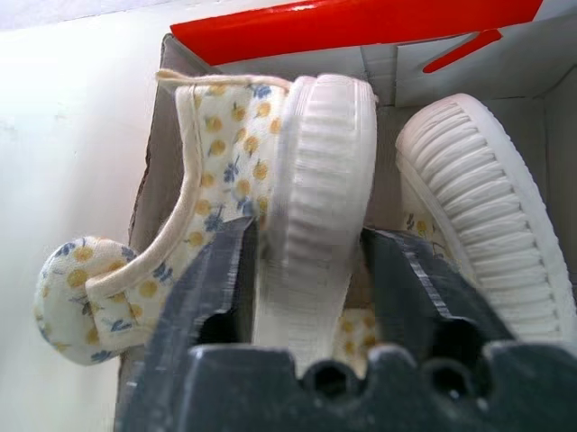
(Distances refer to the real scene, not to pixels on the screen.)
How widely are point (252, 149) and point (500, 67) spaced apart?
11.7 centimetres

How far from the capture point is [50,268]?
12.1cm

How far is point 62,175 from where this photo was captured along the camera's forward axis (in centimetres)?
23.8

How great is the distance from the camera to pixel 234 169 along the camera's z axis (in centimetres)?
11.5

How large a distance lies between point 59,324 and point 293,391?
0.339 feet

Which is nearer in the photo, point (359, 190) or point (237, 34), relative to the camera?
point (359, 190)

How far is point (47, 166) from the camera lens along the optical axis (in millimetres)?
243

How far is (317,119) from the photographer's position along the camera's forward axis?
97mm

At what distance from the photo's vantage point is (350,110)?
0.323ft

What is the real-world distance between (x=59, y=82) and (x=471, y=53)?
0.26 meters

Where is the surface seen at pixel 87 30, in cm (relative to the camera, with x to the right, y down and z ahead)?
(-13.9, -13.0, 24.8)

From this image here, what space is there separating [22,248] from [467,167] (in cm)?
27.0

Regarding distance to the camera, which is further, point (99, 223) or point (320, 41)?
point (99, 223)

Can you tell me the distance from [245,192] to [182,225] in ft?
0.09

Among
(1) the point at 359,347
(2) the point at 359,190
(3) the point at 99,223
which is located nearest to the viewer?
(2) the point at 359,190

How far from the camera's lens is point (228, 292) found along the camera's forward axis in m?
0.06

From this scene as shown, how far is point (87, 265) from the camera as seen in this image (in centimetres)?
12.3

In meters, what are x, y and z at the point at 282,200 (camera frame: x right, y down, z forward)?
(-0.001, -0.004, 0.096)

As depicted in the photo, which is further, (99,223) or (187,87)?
(99,223)

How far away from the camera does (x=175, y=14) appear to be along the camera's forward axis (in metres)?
0.23

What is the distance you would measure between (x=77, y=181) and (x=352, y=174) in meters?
0.21

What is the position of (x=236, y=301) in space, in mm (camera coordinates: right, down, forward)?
(-9, 16, 64)

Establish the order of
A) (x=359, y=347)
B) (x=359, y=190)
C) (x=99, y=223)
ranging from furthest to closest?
(x=99, y=223) > (x=359, y=347) > (x=359, y=190)
